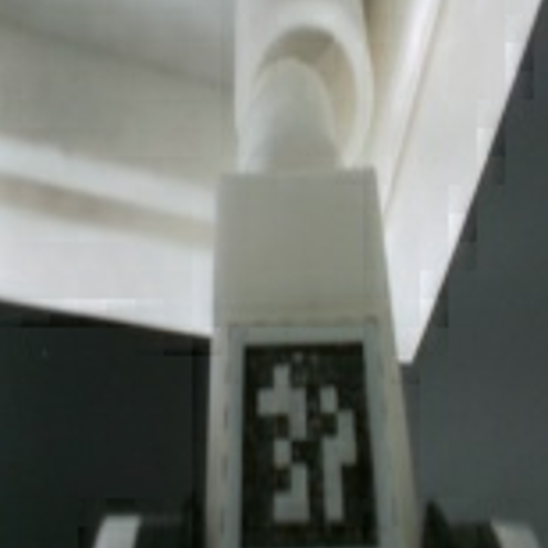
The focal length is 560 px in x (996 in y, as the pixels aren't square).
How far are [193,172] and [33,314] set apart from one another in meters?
0.090

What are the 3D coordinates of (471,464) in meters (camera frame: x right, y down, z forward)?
(0.089, 0.048, 0.254)

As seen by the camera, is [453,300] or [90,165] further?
[453,300]

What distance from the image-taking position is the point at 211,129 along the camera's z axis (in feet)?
0.517

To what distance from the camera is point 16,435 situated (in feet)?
0.779

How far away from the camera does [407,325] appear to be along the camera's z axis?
16.9 cm

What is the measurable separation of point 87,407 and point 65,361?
0.018 meters

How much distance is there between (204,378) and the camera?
0.735 feet

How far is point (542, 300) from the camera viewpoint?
8.22 inches

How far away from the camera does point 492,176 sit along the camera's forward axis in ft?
0.598

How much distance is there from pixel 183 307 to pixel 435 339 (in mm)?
103

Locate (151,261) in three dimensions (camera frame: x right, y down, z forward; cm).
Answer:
(-3.4, -0.2, 15.8)

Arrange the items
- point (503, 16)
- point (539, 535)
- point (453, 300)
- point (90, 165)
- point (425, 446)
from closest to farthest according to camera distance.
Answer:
point (503, 16) < point (90, 165) < point (453, 300) < point (425, 446) < point (539, 535)

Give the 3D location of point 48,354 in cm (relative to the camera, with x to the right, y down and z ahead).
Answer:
(-8.6, 1.7, 21.6)

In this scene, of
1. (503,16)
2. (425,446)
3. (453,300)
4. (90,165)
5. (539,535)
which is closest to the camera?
(503,16)

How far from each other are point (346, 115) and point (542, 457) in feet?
0.543

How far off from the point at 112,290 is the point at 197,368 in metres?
0.064

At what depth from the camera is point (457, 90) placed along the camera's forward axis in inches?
5.22

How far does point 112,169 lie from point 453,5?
0.283 ft

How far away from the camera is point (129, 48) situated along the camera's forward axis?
0.159 metres

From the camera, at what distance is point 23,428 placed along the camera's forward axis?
0.774 ft

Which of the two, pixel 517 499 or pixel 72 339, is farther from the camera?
pixel 517 499

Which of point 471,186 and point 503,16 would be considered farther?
point 471,186
